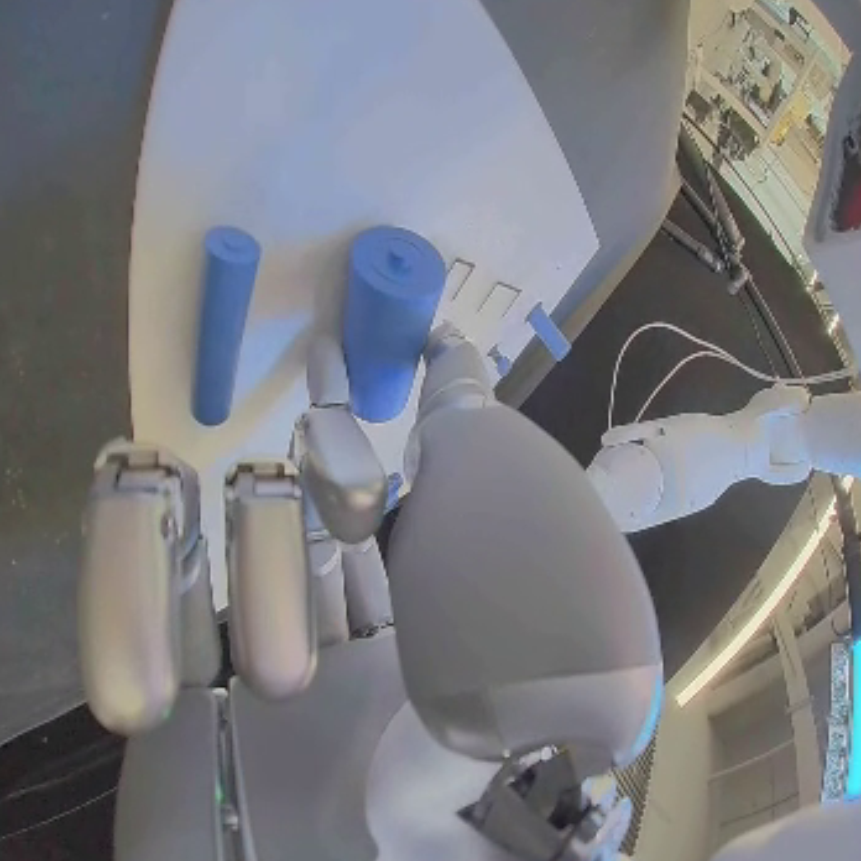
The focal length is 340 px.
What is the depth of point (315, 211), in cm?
8.9
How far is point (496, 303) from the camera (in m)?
0.17
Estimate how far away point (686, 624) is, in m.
0.79
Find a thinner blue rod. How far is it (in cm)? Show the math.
Position in the image: (226, 322)
Edges: (216, 424), (233, 230)
Size in the image = √((233 − 216)² + (424 − 230)²) = 195 px
Real size ≈ 4.8 cm
Distance = focal length × real size / size in the image = 340 × 4.8 / 195 = 8.4 cm
